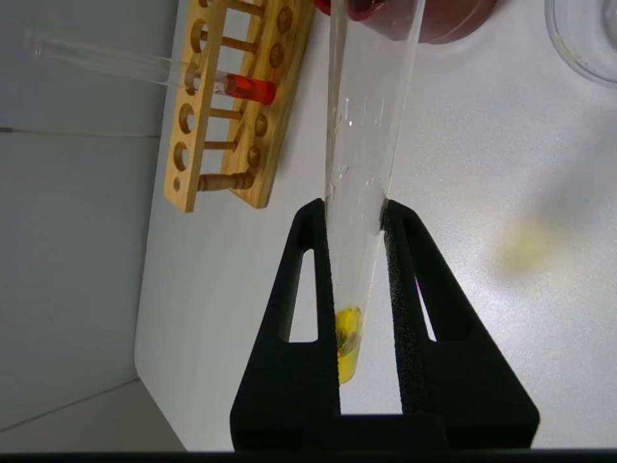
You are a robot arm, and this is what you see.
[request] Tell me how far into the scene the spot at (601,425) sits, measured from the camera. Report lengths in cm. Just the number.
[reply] 21.8
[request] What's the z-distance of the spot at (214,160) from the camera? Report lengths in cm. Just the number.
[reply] 45.1
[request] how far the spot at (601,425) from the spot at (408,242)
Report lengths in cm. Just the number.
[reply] 19.7
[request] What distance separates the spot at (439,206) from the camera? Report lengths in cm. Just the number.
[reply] 27.2
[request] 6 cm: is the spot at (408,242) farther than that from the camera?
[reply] yes
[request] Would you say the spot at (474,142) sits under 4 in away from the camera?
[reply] no
